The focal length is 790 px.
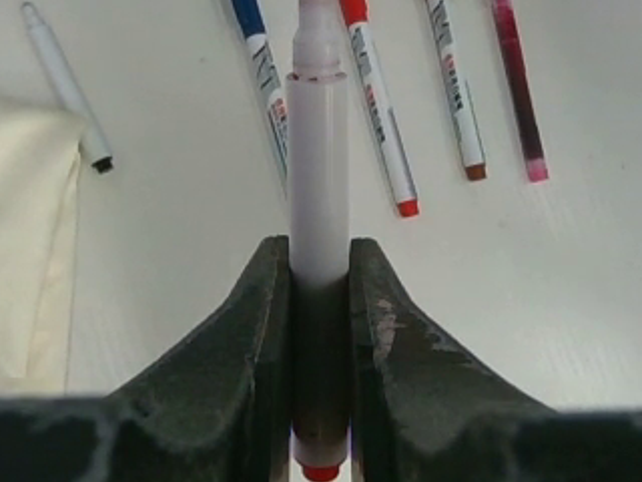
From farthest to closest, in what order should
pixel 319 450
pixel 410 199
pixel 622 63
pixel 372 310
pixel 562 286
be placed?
pixel 622 63
pixel 562 286
pixel 410 199
pixel 319 450
pixel 372 310

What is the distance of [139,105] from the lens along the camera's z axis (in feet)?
1.162

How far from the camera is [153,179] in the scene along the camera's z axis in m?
0.352

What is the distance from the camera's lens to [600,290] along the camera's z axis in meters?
0.412

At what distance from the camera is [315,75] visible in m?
0.105

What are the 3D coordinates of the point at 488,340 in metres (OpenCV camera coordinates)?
(0.082, 0.048, 0.390)

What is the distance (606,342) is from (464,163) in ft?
0.392

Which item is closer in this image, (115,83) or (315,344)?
(315,344)

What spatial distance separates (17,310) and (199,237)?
0.269ft

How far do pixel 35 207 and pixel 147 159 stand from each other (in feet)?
0.180

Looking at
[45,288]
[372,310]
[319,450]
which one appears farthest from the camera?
[45,288]

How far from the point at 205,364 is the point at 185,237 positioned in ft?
0.883

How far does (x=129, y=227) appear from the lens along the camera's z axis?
1.139 feet

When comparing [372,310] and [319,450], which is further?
[319,450]

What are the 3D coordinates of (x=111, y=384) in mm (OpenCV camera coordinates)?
(-88, 59, 339)

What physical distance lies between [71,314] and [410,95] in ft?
0.630

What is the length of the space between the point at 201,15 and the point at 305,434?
0.930 feet

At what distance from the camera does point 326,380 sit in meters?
0.123

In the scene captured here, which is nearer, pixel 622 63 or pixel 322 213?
pixel 322 213

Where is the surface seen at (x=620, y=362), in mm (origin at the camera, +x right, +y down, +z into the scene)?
(155, 62, 411)

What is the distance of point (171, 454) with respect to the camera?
0.044m

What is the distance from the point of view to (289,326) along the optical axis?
4.47 inches

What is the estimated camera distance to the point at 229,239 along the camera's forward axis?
1.179 feet
